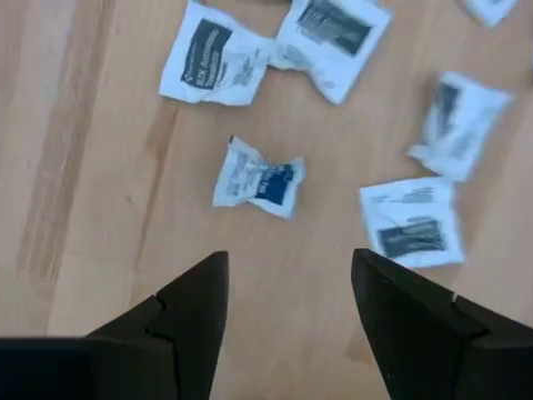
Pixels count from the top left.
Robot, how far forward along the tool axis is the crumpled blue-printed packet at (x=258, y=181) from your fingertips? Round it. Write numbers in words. Ten centimetres.
